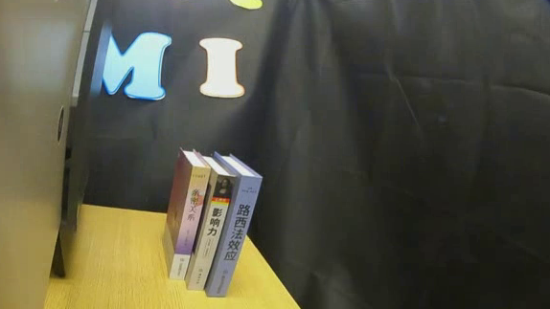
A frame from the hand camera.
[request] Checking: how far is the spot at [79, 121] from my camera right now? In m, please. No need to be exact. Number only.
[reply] 0.33
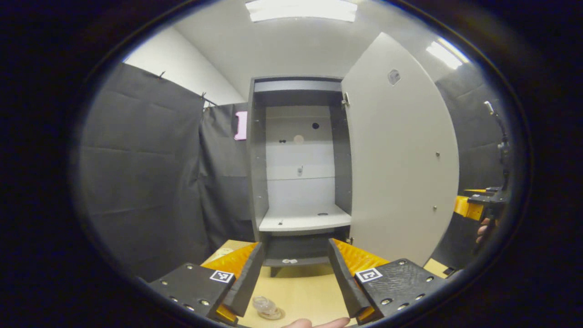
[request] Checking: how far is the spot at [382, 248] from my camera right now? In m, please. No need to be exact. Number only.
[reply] 0.29
